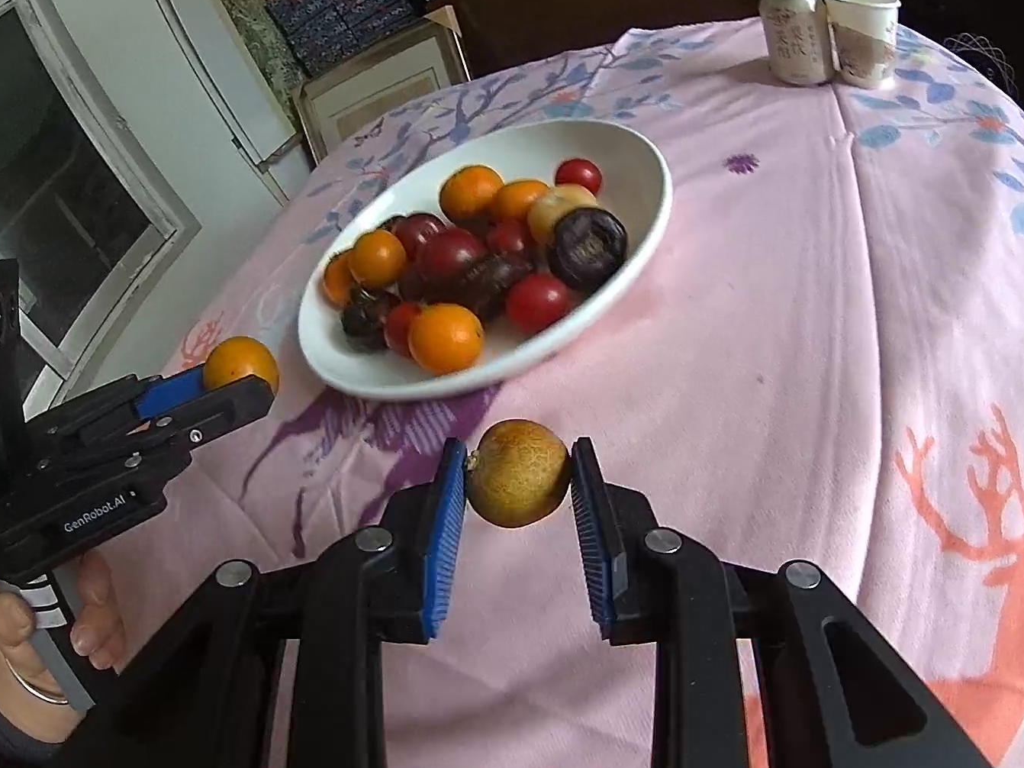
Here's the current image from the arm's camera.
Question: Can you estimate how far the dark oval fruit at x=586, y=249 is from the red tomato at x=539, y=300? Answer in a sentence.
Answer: The actual distance between the red tomato at x=539, y=300 and the dark oval fruit at x=586, y=249 is close to 1.4 inches.

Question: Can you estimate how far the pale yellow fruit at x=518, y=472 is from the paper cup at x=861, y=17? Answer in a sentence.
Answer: The actual distance between the paper cup at x=861, y=17 and the pale yellow fruit at x=518, y=472 is close to 16.5 inches.

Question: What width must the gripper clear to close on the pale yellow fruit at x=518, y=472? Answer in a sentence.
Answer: The real width of the pale yellow fruit at x=518, y=472 is roughly 1.0 inches.

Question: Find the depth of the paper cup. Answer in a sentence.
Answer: From the lens, the paper cup is about 9.3 inches away.

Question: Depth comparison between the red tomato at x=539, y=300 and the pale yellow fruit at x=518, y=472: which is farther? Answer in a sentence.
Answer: Comparing the pale yellow fruit at x=518, y=472 and the red tomato at x=539, y=300, the more distant object is the red tomato.

